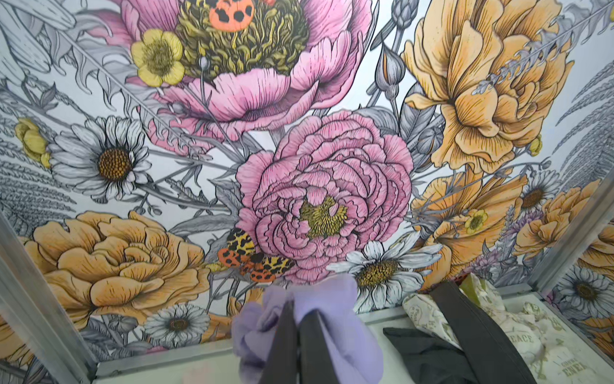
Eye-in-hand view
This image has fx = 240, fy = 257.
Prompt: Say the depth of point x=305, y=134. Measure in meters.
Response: Around 0.38 meters.

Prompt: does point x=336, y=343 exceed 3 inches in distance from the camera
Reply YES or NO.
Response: YES

